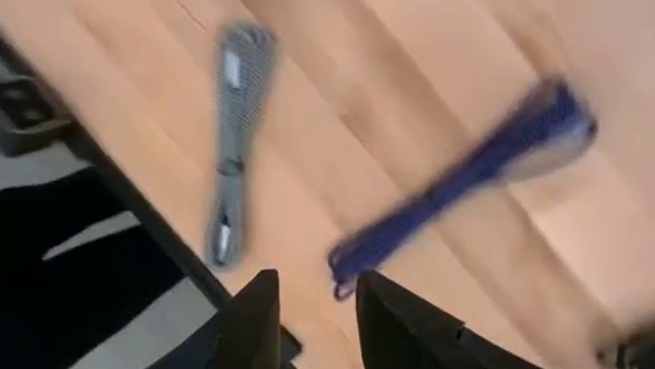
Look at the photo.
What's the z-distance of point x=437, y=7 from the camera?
I'd estimate 243 millimetres.

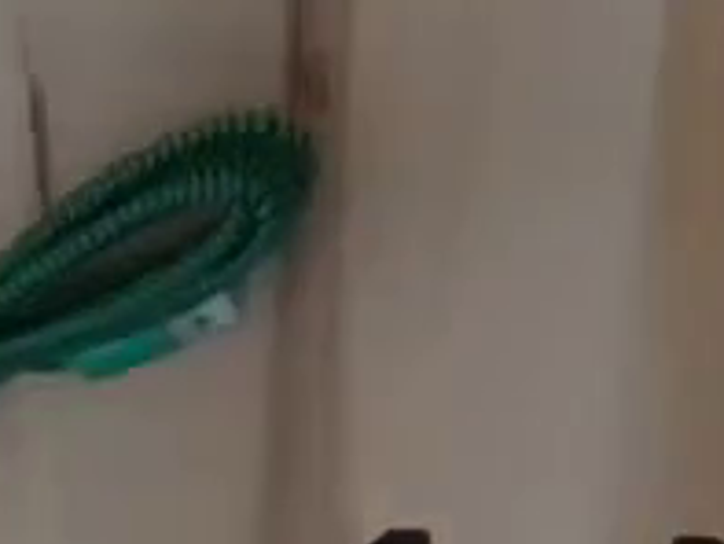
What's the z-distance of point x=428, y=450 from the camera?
I'd estimate 191 millimetres.

